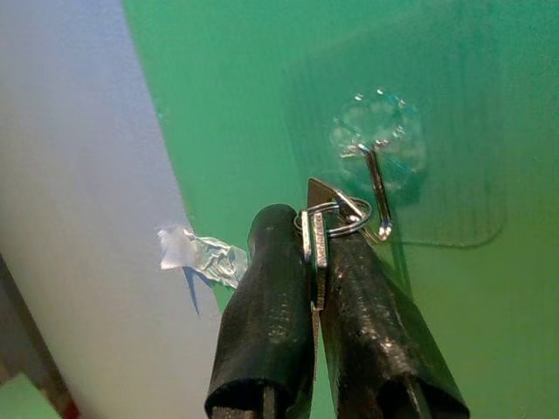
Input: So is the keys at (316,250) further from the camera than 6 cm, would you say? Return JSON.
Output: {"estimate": true}
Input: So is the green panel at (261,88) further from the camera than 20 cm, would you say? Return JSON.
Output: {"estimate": false}
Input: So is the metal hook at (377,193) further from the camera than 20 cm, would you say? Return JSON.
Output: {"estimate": false}
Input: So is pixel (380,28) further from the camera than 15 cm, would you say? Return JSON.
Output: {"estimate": false}
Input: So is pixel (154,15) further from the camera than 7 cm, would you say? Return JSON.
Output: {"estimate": true}
